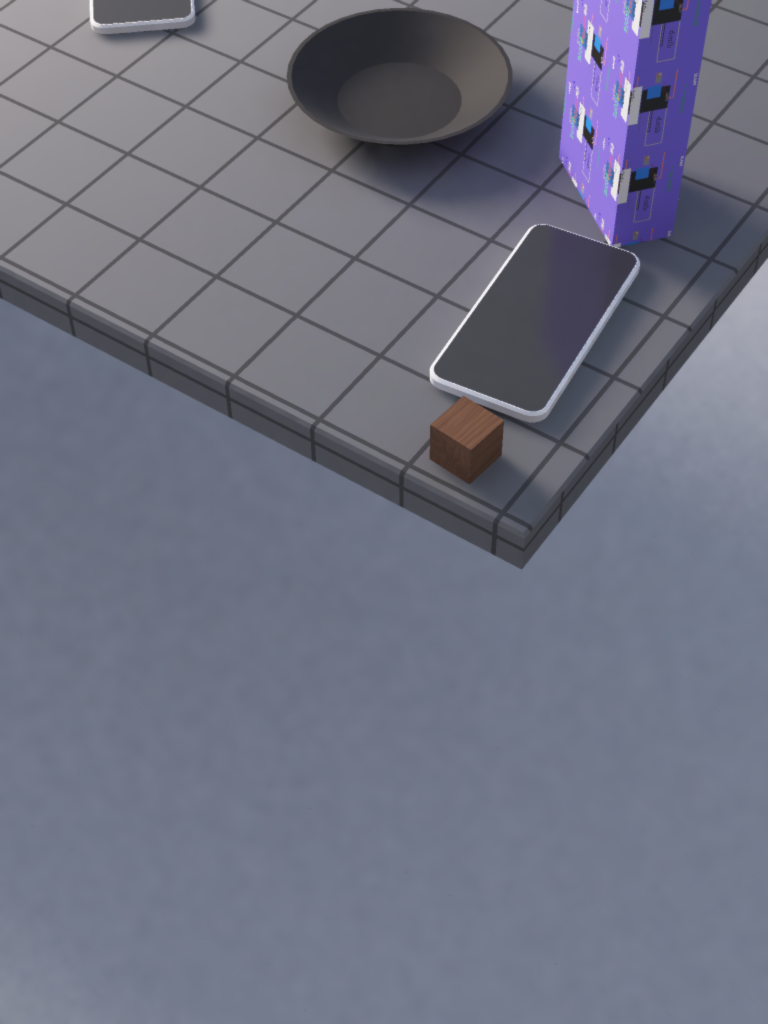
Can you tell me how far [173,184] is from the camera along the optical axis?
102.4 centimetres

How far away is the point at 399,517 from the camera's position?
1.71m

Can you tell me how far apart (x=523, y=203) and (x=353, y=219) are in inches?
4.16

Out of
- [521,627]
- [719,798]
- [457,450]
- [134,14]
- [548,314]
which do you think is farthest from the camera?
[521,627]

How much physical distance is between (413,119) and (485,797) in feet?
2.24

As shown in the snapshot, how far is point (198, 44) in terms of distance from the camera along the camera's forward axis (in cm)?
111.7

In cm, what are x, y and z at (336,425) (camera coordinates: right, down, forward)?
(-2.6, -4.7, 89.4)

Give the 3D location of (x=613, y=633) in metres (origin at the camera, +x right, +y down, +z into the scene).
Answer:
(0.226, 0.120, 1.612)

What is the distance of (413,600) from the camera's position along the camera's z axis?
164.0 cm

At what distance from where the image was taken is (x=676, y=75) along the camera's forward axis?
89.5cm

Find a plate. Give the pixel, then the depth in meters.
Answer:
(399, 76), 1.086 meters

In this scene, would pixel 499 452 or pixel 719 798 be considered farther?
pixel 719 798

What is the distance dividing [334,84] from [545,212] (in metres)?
0.18

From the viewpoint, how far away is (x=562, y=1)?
45.13 inches

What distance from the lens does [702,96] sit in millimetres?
1077

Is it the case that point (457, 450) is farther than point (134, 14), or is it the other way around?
point (134, 14)

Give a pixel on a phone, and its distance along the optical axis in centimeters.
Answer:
[535,322], 93.2 centimeters

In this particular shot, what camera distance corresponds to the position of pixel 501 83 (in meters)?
1.05

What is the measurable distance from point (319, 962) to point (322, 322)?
0.67 metres
